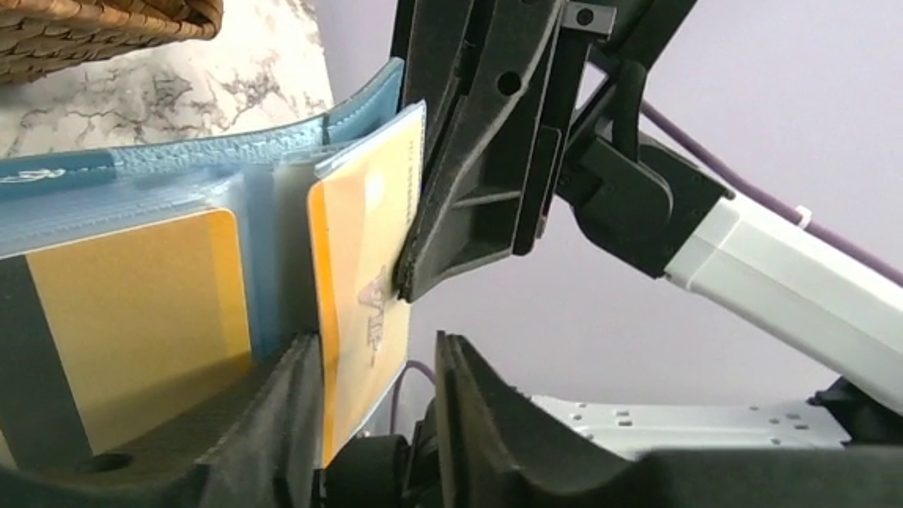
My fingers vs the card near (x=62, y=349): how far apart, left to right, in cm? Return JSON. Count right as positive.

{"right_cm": -5}

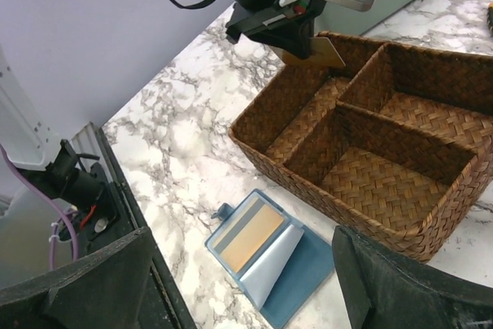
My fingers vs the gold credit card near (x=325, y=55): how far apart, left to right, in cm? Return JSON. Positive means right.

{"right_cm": 8}

